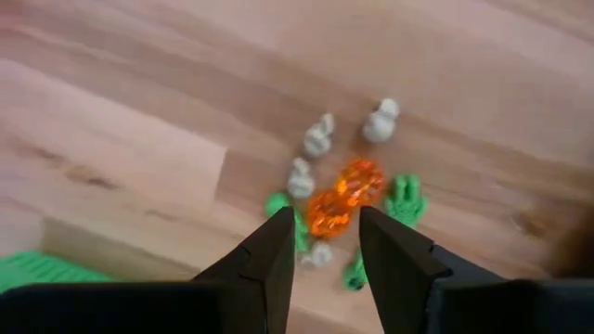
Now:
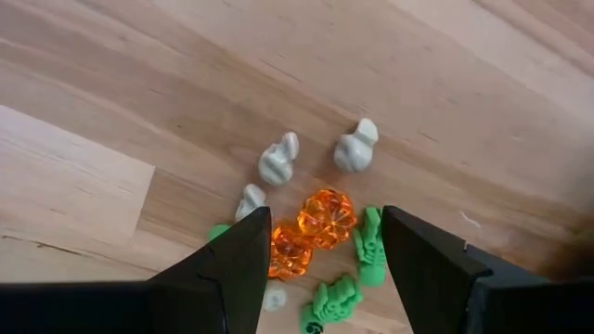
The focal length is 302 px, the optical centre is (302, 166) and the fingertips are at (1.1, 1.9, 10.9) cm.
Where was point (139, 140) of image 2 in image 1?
[214, 127]
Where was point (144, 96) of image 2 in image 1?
[218, 94]
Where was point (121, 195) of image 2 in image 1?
[202, 172]
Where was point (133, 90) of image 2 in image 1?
[210, 90]
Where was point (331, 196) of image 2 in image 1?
[363, 166]
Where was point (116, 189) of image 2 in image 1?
[199, 167]
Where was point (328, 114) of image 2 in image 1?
[358, 96]
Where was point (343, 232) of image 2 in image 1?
[376, 197]
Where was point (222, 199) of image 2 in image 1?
[276, 171]
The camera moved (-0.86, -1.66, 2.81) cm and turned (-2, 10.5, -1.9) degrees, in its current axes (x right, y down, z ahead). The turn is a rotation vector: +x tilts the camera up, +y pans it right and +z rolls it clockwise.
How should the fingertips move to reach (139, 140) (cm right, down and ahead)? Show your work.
Same point in image 1: (214, 127)
Lens distortion: small
Without the rotation = (214, 127) rotated by (2, -10.5, 1.9) degrees = (151, 109)
Disparity in y = 109 - 140 = -31 px
Pixels from centre = 109 - 166 = -57 px
Depth = (focal length × move down - pixels from centre × move ahead) / disparity = (302 × (-1.66) - (-57) × 2.81) / (-31) = (-501.32 - (-160.17)) / (-31) = -341.15 / (-31) = 11.0 cm
Right of the camera = (x - centre x) × depth / focal length = (139 - 302) × 11.0 / 302 = -5.9 cm
Down from the camera = (y - centre y) × depth / focal length = (140 - 166) × 11.0 / 302 = -0.9 cm
From the fingertips = (right, down, depth) - fingertips = (-5.9, -0.9, 11.0) - (1.1, 1.9, 10.9) = (-7.0, -2.8, 0.1) cm
Between the fingers? no
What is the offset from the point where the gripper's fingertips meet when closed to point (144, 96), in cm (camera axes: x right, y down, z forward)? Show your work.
Same point in image 1: (218, 94)
Lens distortion: small
Without the rotation = (218, 94) rotated by (2, -10.5, 1.9) degrees = (156, 73)
Disparity in y = 73 - 96 = -23 px
Pixels from centre = 73 - 166 = -93 px
Depth = (focal length × move down - pixels from centre × move ahead) / disparity = (302 × (-1.66) - (-93) × 2.81) / (-23) = (-501.32 - (-261.33)) / (-23) = -239.99 / (-23) = 10.4 cm
Right of the camera = (x - centre x) × depth / focal length = (144 - 302) × 10.4 / 302 = -5.4 cm
Down from the camera = (y - centre y) × depth / focal length = (96 - 166) × 10.4 / 302 = -2.4 cm
From the fingertips = (right, down, depth) - fingertips = (-5.4, -2.4, 10.4) - (1.1, 1.9, 10.9) = (-6.5, -4.3, -0.5) cm
Between the fingers? no
